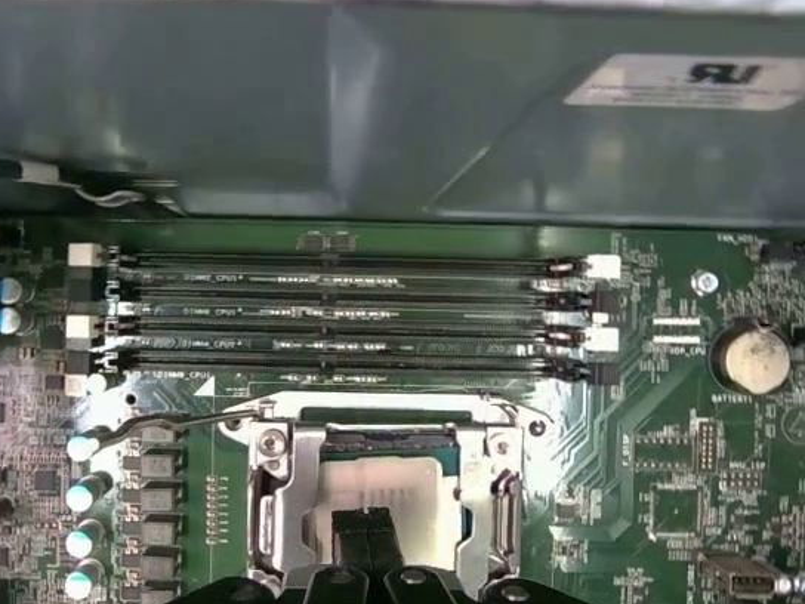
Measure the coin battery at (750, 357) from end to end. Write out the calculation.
True size ≈ 2.2 cm
Edge pixels: (741, 391), (760, 321)
Size in the image = √((760 - 741)² + (391 - 321)²) = 73 px
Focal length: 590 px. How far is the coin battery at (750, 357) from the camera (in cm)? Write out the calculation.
Distance from the camera = focal length · true size / size in the image = 590 · 2.2 / 73 = 17.8 cm
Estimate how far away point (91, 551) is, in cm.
17.4
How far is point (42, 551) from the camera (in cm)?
18.2
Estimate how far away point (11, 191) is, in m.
0.15
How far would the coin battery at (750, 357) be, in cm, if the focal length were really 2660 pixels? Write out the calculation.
Distance from the camera = focal length · true size / size in the image = 2660 · 2.2 / 73 = 80.2 cm
